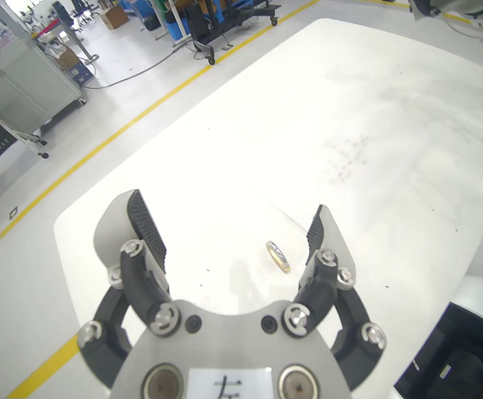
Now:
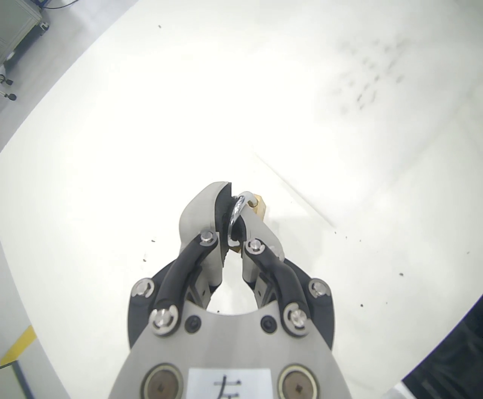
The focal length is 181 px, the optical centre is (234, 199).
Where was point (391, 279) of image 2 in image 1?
[379, 289]
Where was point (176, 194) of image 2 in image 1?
[224, 235]
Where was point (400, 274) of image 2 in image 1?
[386, 286]
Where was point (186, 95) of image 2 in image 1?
[230, 171]
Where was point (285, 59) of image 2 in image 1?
[292, 152]
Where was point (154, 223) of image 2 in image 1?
[208, 256]
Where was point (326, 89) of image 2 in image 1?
[319, 170]
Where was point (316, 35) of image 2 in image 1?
[310, 137]
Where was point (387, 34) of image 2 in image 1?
[354, 134]
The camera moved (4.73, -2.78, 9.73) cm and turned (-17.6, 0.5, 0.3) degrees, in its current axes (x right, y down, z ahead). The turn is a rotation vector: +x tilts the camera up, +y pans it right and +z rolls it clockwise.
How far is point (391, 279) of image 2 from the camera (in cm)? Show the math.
Match in image 1: (379, 289)
Lens distortion: too large to triangulate
Depth ≈ 15.5 cm
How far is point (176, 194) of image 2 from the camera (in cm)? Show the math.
Match in image 1: (224, 235)
Lens distortion: small
Without the rotation = (224, 235) rotated by (17.6, -0.5, -0.3) degrees = (223, 179)
Disparity in x = 223 - 176 = 47 px
Pixels from centre = 223 - 234 = -11 px
Depth = (focal length * move right - pixels from centre * move ahead) / disparity = (181 * 4.73 - (-11) * 9.73) / 47 = (856.13 - (-107.03)) / 47 = 963.16 / 47 = 20.5 cm
